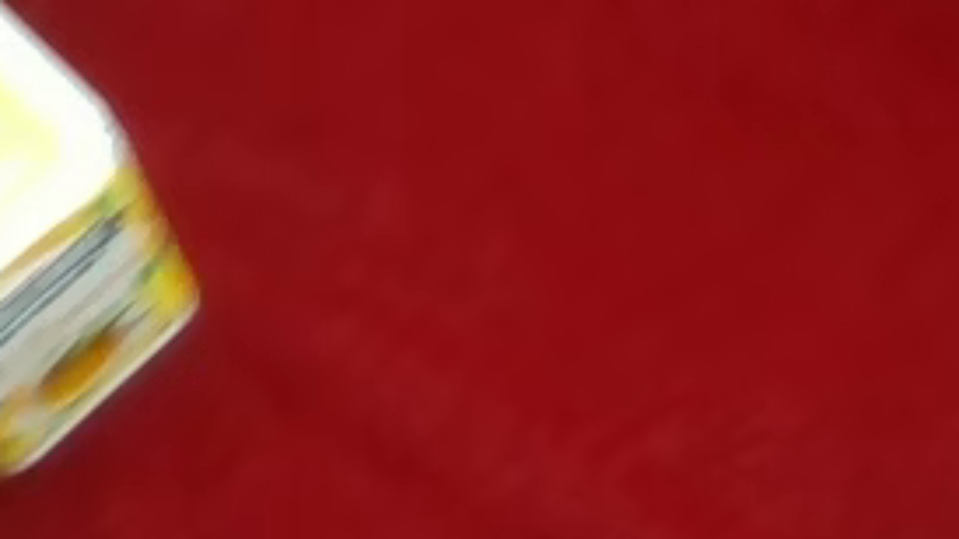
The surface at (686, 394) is 0 mm above the tabletop.
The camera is 329 mm above the tabletop.
